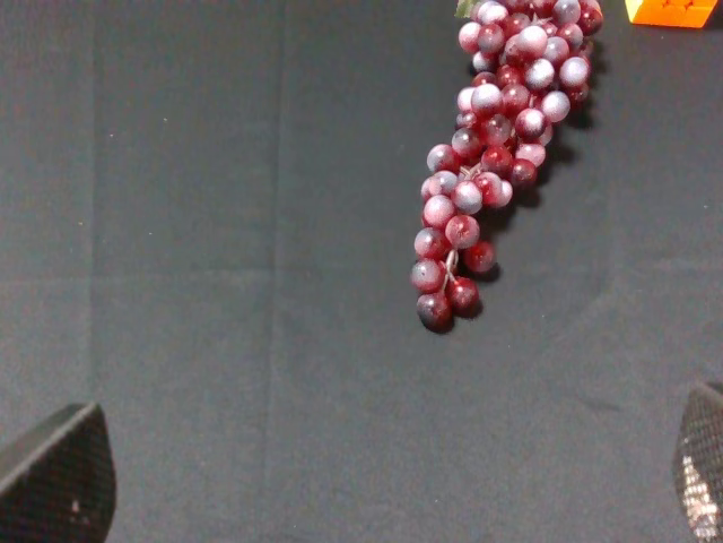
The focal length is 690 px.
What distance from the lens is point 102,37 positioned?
49.9cm

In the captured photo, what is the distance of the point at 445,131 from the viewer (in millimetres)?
468

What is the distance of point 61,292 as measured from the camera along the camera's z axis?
1.291 ft

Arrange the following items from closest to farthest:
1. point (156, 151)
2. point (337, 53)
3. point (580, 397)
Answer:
point (580, 397)
point (156, 151)
point (337, 53)

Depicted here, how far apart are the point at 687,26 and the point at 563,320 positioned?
28.5cm

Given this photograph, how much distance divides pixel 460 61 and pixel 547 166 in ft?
0.36

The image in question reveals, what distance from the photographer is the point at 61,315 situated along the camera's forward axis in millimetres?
386

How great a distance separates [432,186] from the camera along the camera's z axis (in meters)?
0.41

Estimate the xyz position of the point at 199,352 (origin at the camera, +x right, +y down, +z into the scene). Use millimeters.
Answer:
(-88, 46, 378)

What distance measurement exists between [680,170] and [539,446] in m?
0.22

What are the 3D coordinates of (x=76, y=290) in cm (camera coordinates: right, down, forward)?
(-16.2, 1.3, 39.4)

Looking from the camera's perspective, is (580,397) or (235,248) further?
(235,248)

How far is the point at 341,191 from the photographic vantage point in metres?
0.44

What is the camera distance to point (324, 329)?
38.8 cm

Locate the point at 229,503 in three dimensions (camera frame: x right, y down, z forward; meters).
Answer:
(-0.064, 0.115, 0.339)

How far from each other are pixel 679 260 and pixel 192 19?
0.38 metres

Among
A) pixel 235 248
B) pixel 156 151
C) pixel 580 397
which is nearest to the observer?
pixel 580 397

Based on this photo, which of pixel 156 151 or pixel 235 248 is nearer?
pixel 235 248

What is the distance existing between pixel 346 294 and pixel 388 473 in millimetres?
105

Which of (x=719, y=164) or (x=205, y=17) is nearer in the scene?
(x=719, y=164)

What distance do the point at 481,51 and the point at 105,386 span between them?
0.988 ft

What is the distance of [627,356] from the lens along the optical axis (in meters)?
0.39

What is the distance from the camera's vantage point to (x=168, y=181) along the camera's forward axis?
17.18 inches
